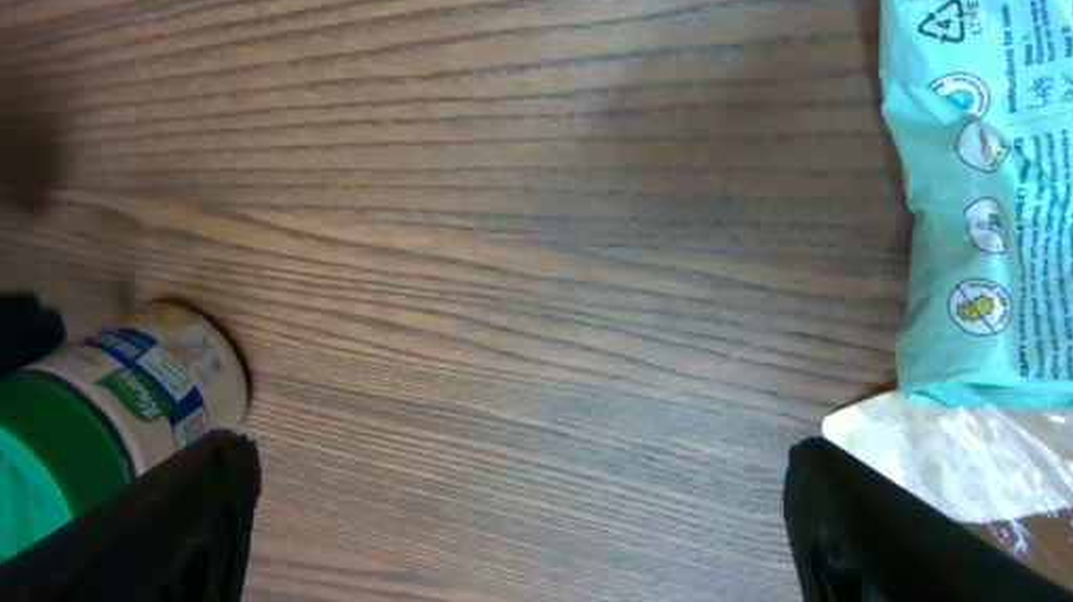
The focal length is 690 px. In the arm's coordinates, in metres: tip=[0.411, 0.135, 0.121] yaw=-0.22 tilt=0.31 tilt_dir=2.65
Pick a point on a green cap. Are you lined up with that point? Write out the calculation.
Green cap: pixel (26, 461)
Where the gripper would land: (658, 199)
Offset right in the picture ≈ -0.180 m
Offset up in the picture ≈ -0.079 m
Picture right, in the arm's axes = (cos(yaw), sin(yaw)) = (cos(-0.22), sin(-0.22)) = (0.976, -0.218)
Picture up, in the arm's axes = (-sin(yaw), cos(yaw)) = (0.218, 0.976)
Move = offset right · picture right + offset up · picture up = -0.180 · (0.976, -0.218) + (-0.079) · (0.218, 0.976) = (-0.193, -0.038) m
Goal = tip + move = (0.411, 0.135) + (-0.193, -0.038) = (0.218, 0.097) m
Distance to move = √((-0.193)² + (-0.038)²) = 0.197 m
Lined up (within 0.02 m)? 0.197 ≥ 0.02, so no
